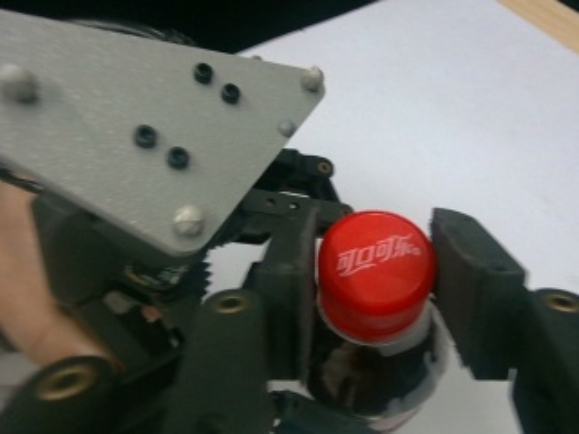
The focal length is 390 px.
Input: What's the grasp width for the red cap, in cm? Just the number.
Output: 2.7
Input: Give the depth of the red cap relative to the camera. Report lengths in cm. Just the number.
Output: 9.4
